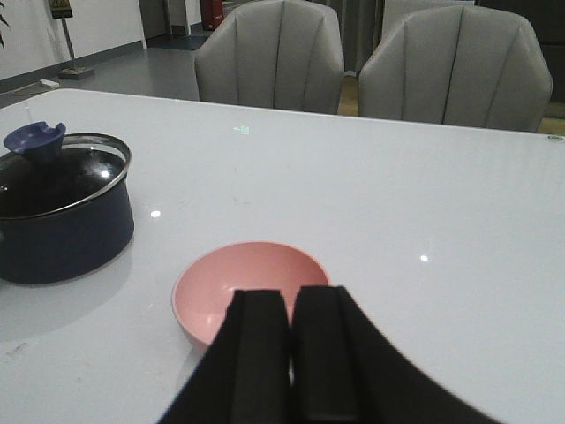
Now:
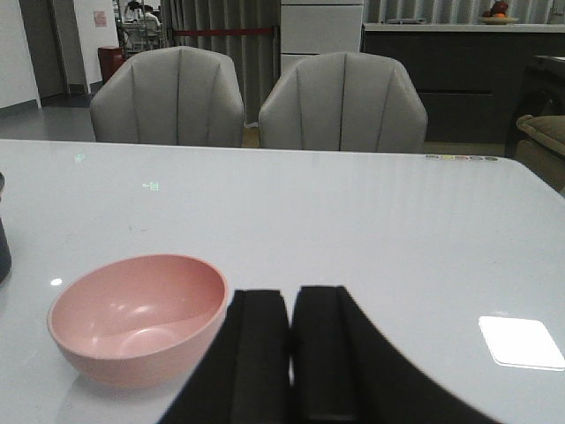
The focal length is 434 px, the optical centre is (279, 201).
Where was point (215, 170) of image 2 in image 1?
[314, 141]
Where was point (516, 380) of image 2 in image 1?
out of view
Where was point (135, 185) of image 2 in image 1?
[238, 152]
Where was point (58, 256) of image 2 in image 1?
[172, 223]
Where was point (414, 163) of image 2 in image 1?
[532, 145]
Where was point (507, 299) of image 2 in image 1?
out of view
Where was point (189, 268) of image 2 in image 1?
[292, 258]
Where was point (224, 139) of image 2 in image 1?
[321, 98]
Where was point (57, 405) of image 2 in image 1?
[176, 372]
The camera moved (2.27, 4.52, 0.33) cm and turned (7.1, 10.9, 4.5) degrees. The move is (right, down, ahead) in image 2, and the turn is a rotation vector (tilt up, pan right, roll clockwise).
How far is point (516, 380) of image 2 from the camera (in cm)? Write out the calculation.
In image 1: out of view, so can't triangulate
Depth ≈ 33.9 cm
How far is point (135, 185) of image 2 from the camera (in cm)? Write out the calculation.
In image 1: (238, 152)
Lens distortion: small
With the camera's turn undone = (238, 152) rotated by (-7.1, -10.9, -4.5) degrees = (151, 212)
Parallax in y = 212 - 185 = 27 px
Pixels from centre = 212 - 201 = 11 px
Depth = (focal length × move down - pixels from centre × move ahead) / parallax = (434 × 4.52 - 11 × 0.33) / 27 = (1961.68 - 3.63) / 27 = 1958.05 / 27 = 72.5 cm
